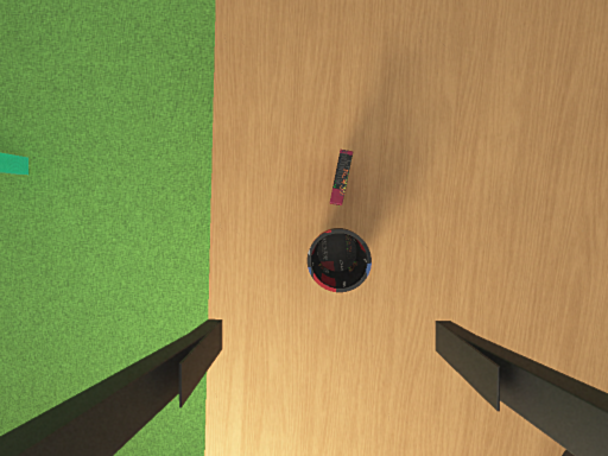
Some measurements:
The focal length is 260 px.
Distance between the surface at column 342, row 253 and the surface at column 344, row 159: 124 mm
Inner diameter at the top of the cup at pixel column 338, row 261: 60 mm
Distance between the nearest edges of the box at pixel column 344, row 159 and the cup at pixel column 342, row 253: 25 mm
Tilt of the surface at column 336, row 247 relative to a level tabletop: 0°
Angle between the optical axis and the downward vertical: 7°
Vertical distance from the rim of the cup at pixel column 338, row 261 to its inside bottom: 58 mm
